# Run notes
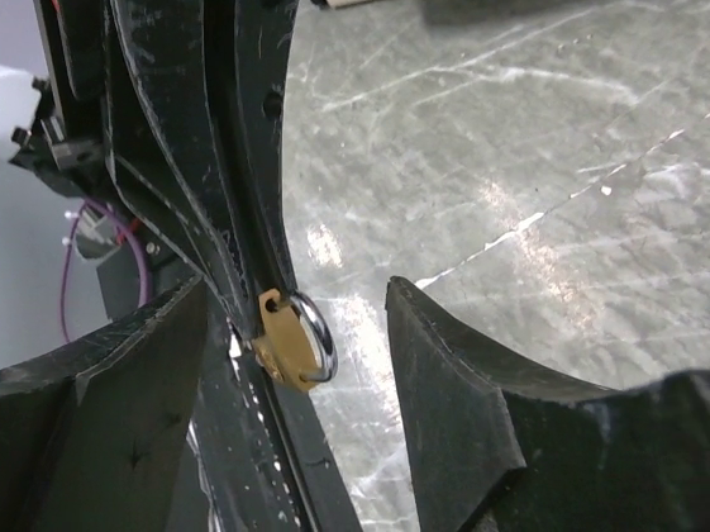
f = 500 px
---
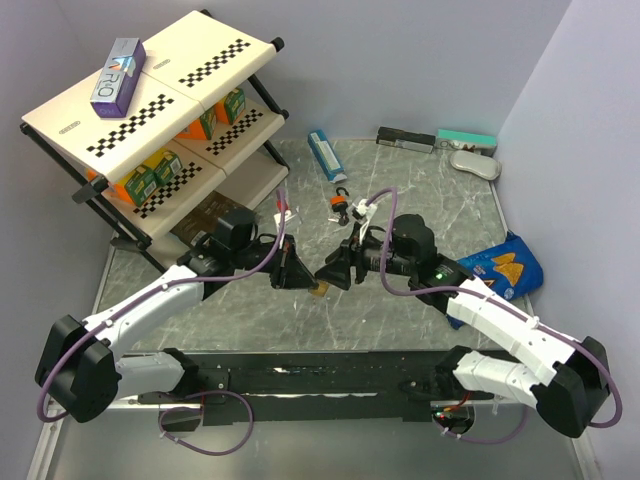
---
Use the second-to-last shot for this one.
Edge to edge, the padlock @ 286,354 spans 3 centimeters.
